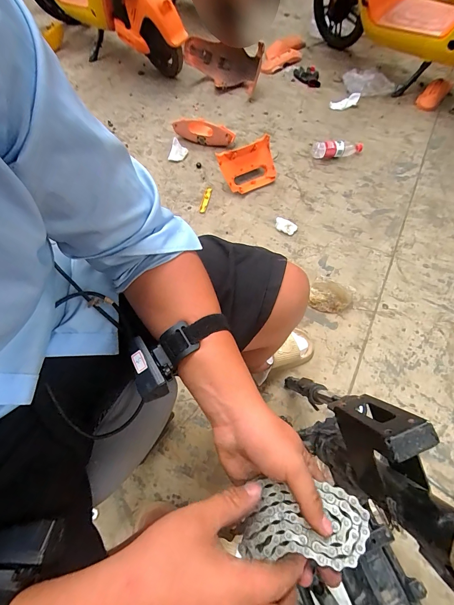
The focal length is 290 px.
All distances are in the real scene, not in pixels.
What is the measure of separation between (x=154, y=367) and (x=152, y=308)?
0.210 feet

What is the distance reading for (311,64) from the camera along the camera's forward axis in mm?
1572

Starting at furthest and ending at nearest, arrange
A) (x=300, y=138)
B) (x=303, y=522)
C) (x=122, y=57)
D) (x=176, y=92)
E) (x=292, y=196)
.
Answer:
1. (x=122, y=57)
2. (x=176, y=92)
3. (x=300, y=138)
4. (x=292, y=196)
5. (x=303, y=522)

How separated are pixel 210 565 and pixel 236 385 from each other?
5.39 inches

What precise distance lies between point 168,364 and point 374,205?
120.0cm

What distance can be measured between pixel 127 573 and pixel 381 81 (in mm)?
2178

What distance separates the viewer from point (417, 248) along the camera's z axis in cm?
107.2

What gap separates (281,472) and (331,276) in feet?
2.843

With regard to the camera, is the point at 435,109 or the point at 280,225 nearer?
the point at 280,225

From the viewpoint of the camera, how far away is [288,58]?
155.8cm

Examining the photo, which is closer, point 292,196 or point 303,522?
point 303,522

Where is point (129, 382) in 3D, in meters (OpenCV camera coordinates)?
(-0.148, 0.121, 0.442)

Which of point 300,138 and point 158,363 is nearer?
point 158,363

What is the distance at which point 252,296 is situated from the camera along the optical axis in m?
0.387

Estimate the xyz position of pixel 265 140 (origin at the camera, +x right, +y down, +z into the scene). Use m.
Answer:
(0.158, -0.661, 1.198)

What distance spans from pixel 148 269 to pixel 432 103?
2.068 m

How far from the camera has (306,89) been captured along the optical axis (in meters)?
1.550

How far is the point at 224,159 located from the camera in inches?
46.20

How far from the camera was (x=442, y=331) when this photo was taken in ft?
2.963

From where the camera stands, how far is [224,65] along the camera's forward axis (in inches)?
58.89

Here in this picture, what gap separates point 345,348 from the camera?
889 millimetres

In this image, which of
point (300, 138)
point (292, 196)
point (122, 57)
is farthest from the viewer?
point (122, 57)

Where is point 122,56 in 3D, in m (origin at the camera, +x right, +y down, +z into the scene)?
(-0.597, -1.407, 1.672)
